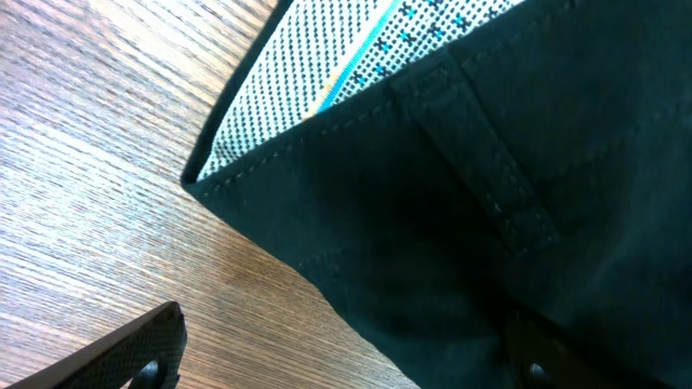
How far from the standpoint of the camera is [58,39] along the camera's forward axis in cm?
8.7

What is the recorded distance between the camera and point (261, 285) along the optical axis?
11.5 centimetres

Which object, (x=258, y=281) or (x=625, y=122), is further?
(x=258, y=281)

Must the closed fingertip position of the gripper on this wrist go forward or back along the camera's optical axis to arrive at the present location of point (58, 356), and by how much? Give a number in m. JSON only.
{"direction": "forward", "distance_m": 0.024}

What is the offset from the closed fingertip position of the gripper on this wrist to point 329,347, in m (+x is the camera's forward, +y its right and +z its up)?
(0.031, -0.005, -0.021)

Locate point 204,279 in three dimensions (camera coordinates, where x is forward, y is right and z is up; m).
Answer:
(0.113, -0.046, -0.027)

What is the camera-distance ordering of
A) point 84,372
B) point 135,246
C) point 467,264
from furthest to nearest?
point 135,246 > point 467,264 > point 84,372

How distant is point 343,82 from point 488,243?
0.055m

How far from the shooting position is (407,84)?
2.72 inches

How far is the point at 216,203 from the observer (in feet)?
0.250

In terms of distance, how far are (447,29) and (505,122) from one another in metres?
0.033

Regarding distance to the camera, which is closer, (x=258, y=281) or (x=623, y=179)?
(x=623, y=179)

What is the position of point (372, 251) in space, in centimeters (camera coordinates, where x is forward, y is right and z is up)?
(8.5, 0.6, -1.3)

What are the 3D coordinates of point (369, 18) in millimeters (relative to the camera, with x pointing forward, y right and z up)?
(88, 6, 45)

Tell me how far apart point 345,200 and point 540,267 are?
0.169 ft

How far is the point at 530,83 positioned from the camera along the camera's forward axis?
7.0 centimetres

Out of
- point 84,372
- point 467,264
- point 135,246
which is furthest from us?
point 135,246

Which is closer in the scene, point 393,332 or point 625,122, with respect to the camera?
point 625,122

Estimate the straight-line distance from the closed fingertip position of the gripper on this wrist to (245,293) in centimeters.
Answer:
3.8

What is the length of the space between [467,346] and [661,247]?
5.5 cm

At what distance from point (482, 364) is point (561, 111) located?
7.1 cm

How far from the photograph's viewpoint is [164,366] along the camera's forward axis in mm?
85

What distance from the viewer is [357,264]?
0.087 metres

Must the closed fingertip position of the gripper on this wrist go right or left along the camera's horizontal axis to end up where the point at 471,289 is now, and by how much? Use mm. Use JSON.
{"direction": "right", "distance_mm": 33}

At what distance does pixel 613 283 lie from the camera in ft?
0.297

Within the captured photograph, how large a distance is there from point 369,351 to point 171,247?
0.254ft

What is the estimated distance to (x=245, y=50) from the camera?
9.0 centimetres
